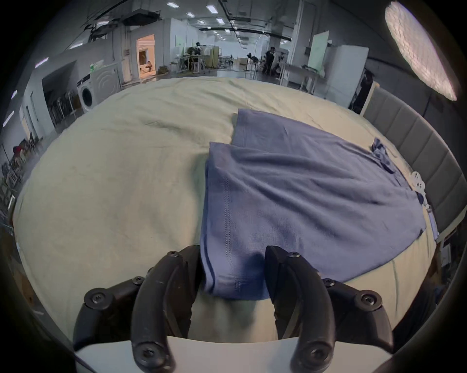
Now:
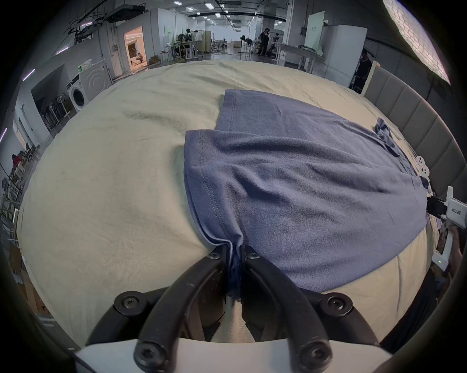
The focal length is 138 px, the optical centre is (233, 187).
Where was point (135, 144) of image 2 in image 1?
[154, 150]
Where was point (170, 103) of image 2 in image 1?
[186, 115]
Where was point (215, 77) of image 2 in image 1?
[226, 95]
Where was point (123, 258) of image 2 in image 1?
[138, 255]
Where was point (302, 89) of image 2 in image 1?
[305, 112]
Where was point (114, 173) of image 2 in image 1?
[132, 174]
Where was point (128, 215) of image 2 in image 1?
[147, 214]
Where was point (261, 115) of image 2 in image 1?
[270, 135]
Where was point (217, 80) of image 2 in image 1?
[228, 99]
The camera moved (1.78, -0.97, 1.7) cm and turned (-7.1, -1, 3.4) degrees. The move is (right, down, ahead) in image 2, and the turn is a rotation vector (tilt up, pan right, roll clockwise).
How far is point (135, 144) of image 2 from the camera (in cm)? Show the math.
In image 1: (154, 150)
Lens distortion: too large to triangulate
Estimated depth ≈ 15.3 cm
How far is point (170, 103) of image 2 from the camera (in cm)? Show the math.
In image 1: (186, 115)
Lens distortion: too large to triangulate
Estimated depth ≈ 21.4 cm
